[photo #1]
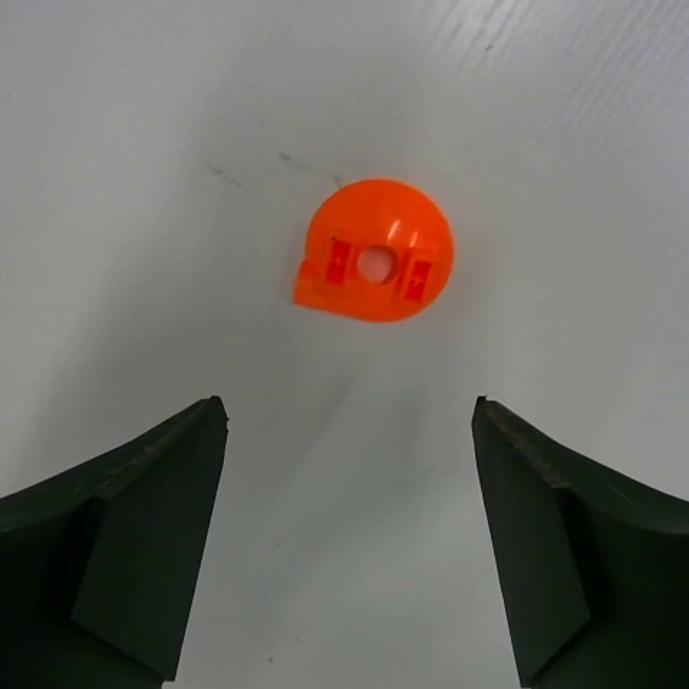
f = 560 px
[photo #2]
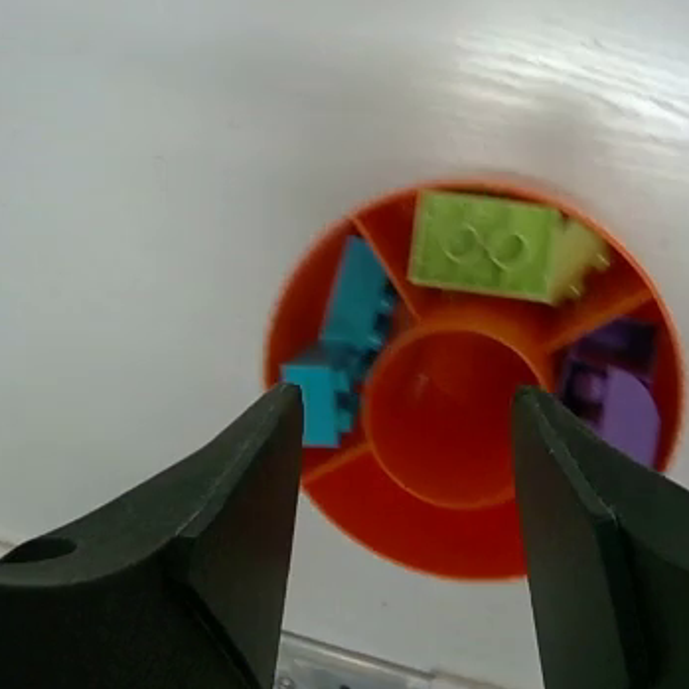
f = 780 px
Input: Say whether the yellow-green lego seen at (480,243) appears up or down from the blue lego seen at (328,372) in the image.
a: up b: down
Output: a
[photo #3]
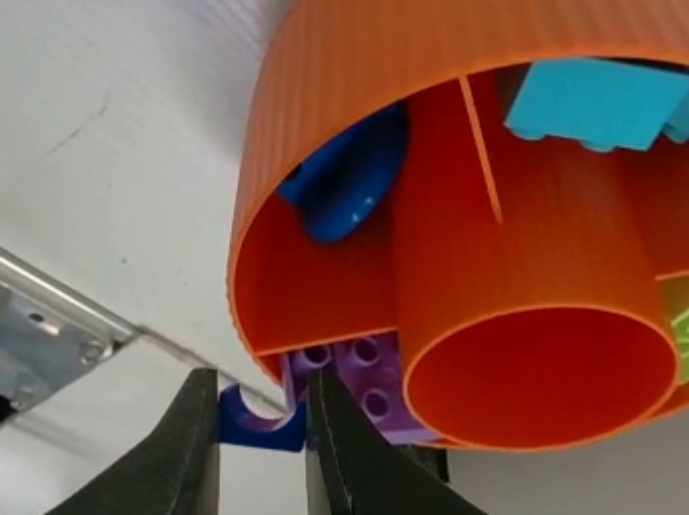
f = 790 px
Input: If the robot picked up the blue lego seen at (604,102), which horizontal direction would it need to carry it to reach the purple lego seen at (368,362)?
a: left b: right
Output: a
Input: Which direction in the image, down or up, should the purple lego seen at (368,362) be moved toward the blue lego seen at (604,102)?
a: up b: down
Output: a
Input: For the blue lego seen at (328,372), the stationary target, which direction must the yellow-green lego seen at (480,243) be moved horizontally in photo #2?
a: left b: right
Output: a
